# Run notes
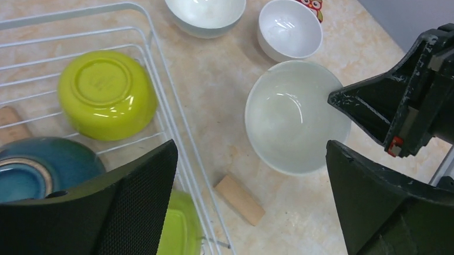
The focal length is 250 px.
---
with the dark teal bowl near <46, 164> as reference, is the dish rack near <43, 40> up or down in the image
Up

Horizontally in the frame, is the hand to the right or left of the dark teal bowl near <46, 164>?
Right

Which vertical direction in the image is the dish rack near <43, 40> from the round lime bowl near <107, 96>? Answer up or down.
Up

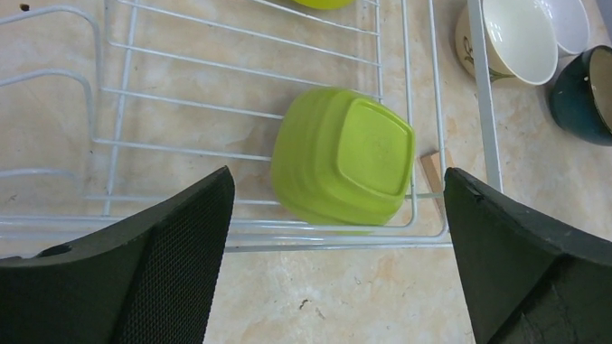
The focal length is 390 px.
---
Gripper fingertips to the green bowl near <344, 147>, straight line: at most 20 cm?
Yes

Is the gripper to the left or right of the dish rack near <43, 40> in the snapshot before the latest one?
Right

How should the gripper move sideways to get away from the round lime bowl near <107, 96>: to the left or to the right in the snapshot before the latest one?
Right

